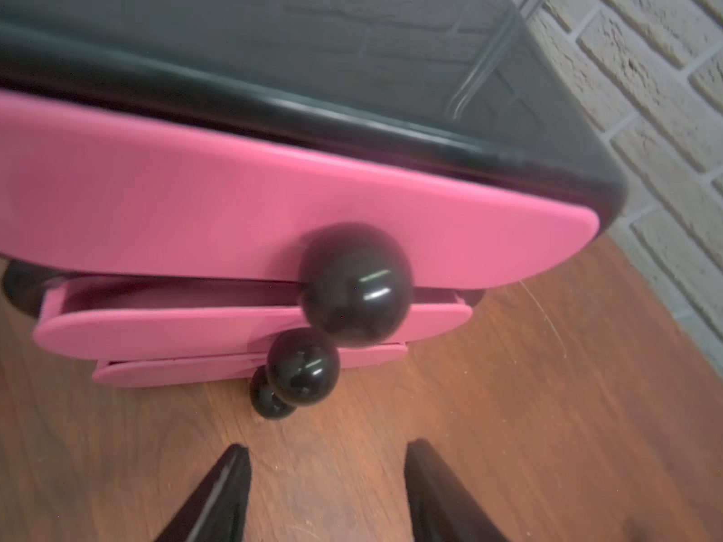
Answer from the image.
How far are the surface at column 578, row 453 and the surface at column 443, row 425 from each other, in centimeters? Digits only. 14.5
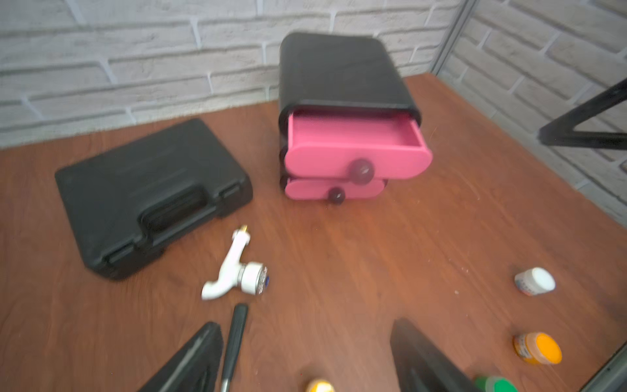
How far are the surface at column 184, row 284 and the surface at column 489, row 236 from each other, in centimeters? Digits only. 52.4
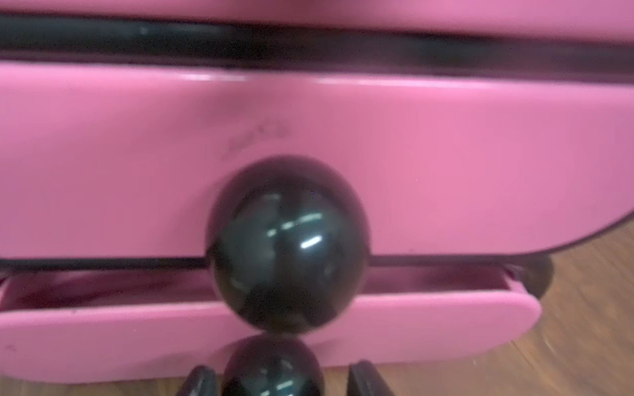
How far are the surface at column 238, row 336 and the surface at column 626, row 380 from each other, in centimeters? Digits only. 16.3
